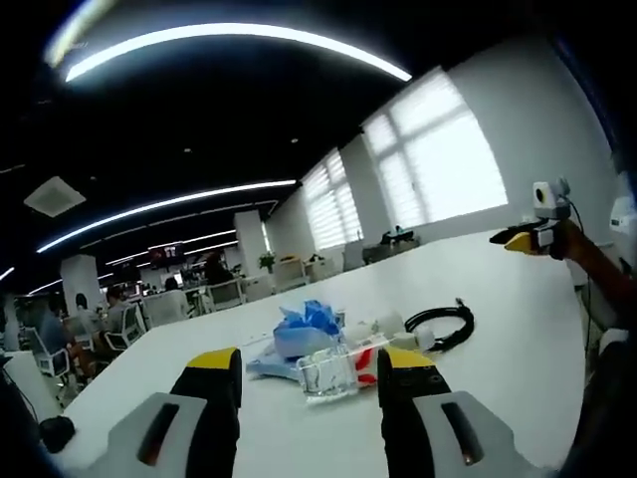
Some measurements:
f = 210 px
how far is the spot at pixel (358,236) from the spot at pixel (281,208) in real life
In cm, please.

Somewhere around 281.0 centimeters.

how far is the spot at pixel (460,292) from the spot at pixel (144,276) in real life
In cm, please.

Somewhere around 405.1 centimeters.

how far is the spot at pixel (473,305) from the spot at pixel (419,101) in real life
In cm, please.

Somewhere around 258.4 centimeters.

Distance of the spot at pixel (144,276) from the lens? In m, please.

Roughly 2.765 meters from the viewpoint.

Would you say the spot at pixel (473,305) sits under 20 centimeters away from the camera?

no

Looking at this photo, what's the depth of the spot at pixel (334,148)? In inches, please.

I'd say 141.3 inches.

